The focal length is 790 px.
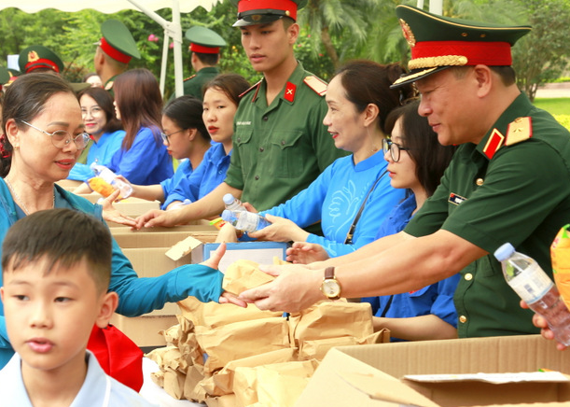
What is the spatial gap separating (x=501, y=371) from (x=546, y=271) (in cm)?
40

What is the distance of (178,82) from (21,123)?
183 inches

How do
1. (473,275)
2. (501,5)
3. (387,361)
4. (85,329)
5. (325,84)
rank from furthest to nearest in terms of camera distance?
1. (501,5)
2. (325,84)
3. (473,275)
4. (387,361)
5. (85,329)

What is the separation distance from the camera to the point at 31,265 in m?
1.60

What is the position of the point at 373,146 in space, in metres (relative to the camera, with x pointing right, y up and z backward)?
(0.37, 0.24, -3.35)

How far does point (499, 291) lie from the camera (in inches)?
91.1

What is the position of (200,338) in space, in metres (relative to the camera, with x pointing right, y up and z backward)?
(-0.27, -0.42, -2.49)

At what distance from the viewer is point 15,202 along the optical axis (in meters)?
2.24

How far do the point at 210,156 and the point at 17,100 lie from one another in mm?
2545

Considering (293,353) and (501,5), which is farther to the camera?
(501,5)

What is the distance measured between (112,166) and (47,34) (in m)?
21.5

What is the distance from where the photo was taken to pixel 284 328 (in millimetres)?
2520

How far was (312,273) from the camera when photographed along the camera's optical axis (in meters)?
2.49

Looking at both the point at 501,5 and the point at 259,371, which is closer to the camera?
the point at 259,371

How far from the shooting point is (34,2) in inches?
277

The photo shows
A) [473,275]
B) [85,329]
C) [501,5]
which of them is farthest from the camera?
[501,5]

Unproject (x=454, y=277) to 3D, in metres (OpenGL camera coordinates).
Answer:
(0.58, -0.26, -2.75)

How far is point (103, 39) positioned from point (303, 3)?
3.16 m

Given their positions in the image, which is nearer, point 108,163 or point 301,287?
point 301,287

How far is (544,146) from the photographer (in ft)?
7.34

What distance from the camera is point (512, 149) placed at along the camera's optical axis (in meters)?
2.27

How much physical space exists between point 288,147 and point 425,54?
1.54 meters

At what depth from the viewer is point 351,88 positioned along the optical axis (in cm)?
336
